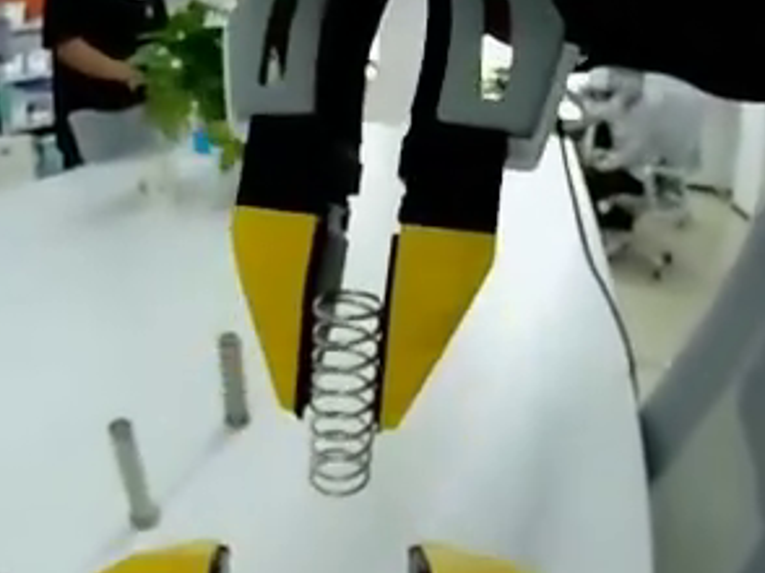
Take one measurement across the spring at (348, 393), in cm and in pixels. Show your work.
Actual span ≈ 1.5 cm
Edges: (311, 391), (376, 395)
Span in the image = √((376 − 311)² + (395 − 391)²) = 65 px
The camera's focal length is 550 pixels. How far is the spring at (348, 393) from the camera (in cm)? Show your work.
Depth = focal length × actual span / span in the image = 550 × 1.5 / 65 = 12.7 cm
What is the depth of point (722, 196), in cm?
394.1
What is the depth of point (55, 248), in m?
0.670
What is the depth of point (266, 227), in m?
0.123
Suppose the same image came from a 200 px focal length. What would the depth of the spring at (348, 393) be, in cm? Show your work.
Depth = focal length × actual span / span in the image = 200 × 1.5 / 65 = 4.6 cm
